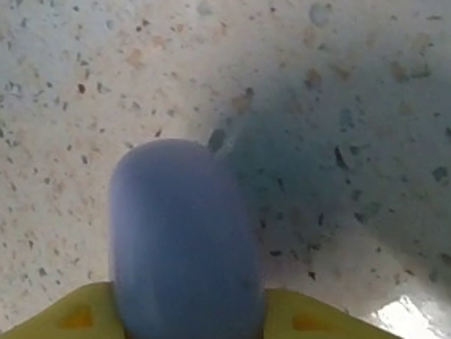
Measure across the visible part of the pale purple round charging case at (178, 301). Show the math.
Physical span ≈ 1.9 cm
Endpoints: (117, 310), (262, 290)
Span in pixels = √((262 - 117)² + (310 - 290)²) = 146 px
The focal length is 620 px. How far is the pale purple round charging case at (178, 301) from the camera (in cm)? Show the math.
Distance = focal length × physical span / span in pixels = 620 × 1.9 / 146 = 8.1 cm
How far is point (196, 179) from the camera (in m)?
0.087
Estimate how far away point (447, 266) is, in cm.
9.6
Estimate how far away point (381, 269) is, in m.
0.104
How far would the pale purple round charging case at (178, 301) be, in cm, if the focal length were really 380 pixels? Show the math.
Distance = focal length × physical span / span in pixels = 380 × 1.9 / 146 = 4.9 cm
